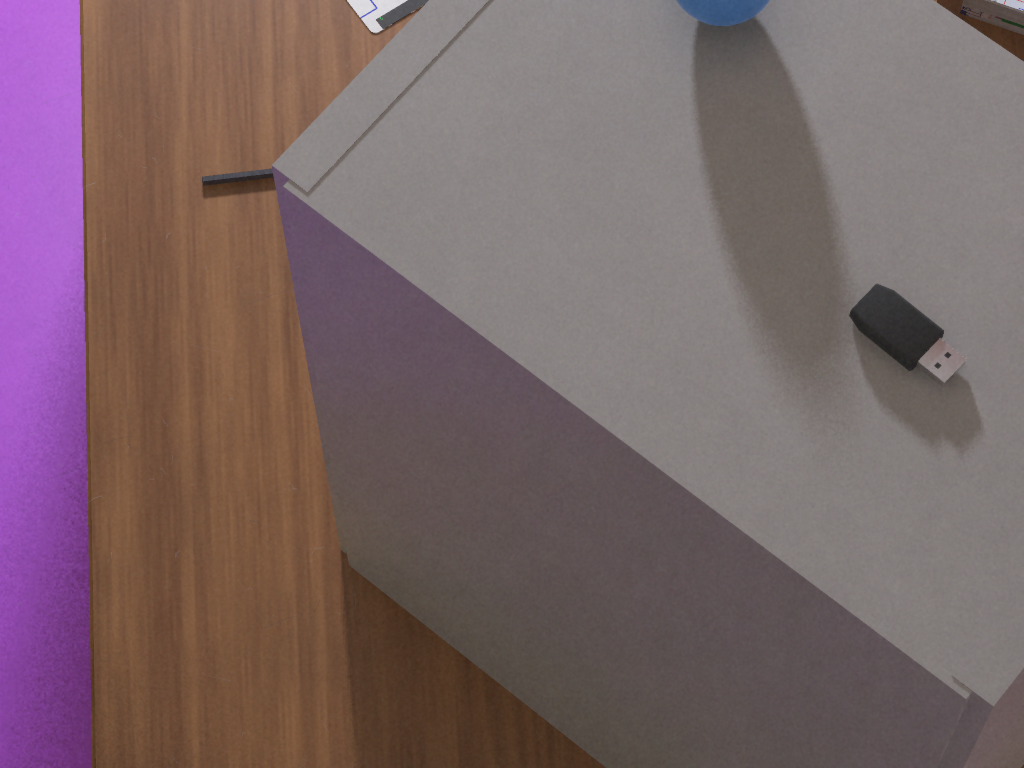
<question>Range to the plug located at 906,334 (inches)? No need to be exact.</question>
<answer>40 in</answer>
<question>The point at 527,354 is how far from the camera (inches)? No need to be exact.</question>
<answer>40 in</answer>
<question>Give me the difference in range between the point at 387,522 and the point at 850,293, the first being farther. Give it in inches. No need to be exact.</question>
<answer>11 in</answer>
